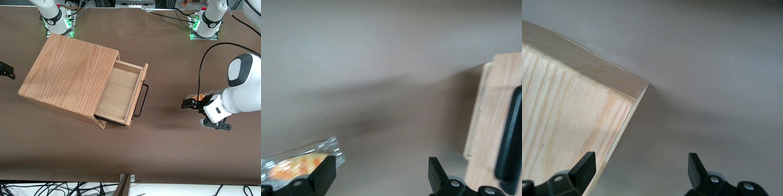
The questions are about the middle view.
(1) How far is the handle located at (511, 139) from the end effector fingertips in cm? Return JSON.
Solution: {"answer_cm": 27.5}
